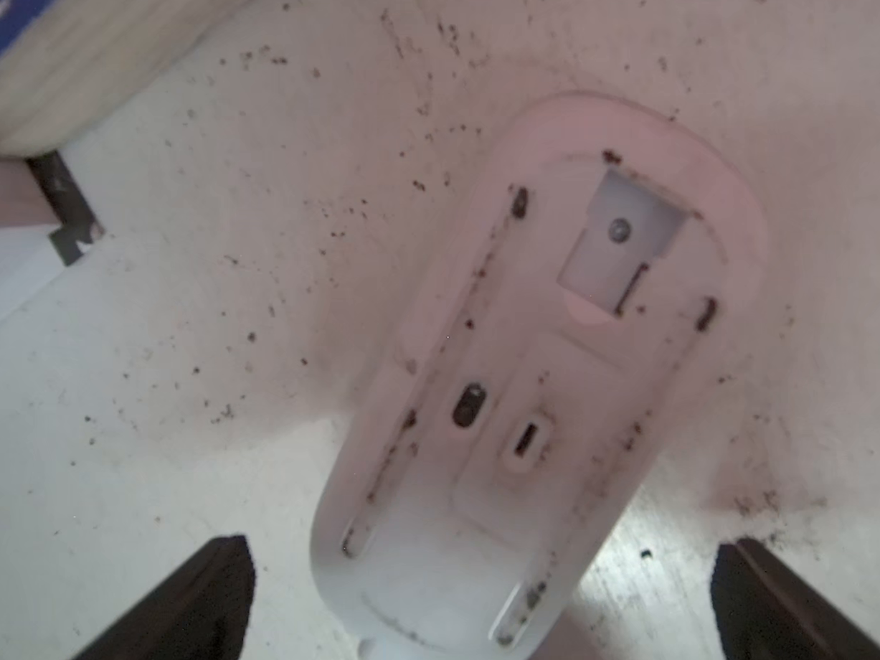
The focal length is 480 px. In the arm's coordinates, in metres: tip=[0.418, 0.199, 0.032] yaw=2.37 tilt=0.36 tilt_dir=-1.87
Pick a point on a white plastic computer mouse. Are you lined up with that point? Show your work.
White plastic computer mouse: pixel (598, 265)
Going straight down, the gripper lands at: (494, 567)
Error right in the image ≈ 0.018 m
Error up in the image ≈ 0.056 m
Image right, in the arm's axes = (cos(yaw), sin(yaw)) = (cos(2.37), sin(2.37)) = (-0.717, 0.697)
Image up, in the arm's axes = (-sin(yaw), cos(yaw)) = (-0.697, -0.717)
Move = error right × image right + error up × image up = 0.018 × (-0.717, 0.697) + 0.056 × (-0.697, -0.717) = (-0.052, -0.028) m
Goal = tip + move = (0.418, 0.199) + (-0.052, -0.028) = (0.366, 0.171) m
Distance to move = √((-0.052)² + (-0.028)²) = 0.059 m
Lined up (within 0.02 m)? 0.059 ≥ 0.02, so no
